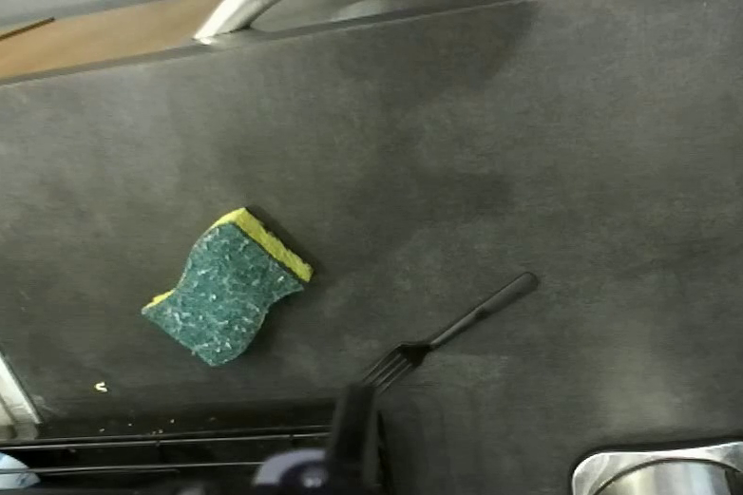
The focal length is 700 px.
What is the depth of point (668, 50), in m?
0.415
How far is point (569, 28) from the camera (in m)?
0.412
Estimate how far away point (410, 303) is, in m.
0.520
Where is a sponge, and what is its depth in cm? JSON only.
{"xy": [242, 272], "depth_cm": 49.1}
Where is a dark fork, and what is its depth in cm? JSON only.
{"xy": [403, 359], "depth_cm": 54.7}
